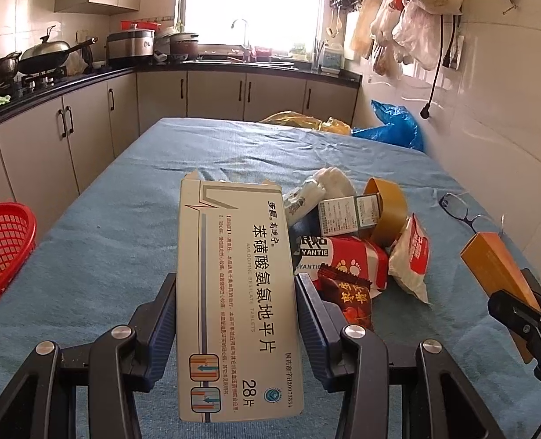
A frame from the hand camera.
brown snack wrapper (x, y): 346,290
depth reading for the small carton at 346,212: 252 mm
